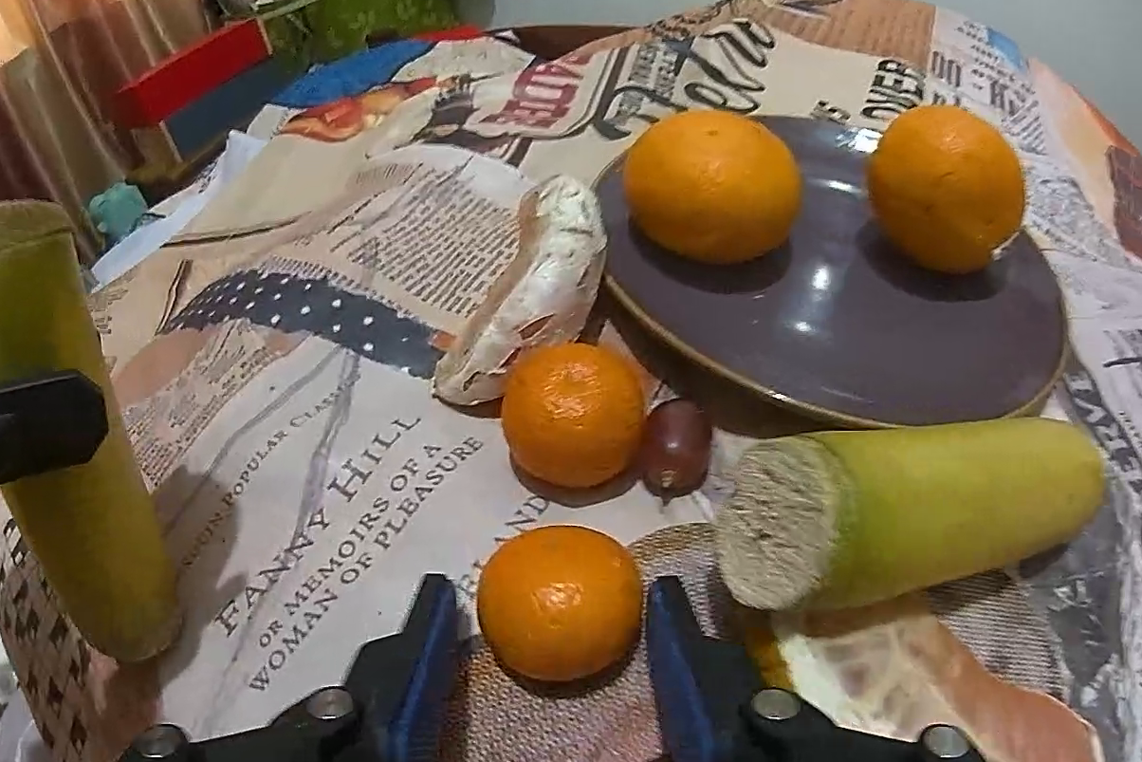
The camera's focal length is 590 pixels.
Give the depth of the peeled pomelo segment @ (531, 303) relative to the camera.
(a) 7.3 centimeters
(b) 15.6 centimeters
b
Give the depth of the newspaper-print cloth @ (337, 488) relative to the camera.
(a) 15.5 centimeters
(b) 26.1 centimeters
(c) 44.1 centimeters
a
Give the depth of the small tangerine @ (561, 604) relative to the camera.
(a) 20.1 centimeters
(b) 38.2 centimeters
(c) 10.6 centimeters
c
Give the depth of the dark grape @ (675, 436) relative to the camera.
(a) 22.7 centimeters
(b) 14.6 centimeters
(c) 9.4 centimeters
b
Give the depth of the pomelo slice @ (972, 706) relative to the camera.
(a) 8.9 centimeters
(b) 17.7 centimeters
a
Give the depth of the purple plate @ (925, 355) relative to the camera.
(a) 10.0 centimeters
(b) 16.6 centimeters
b
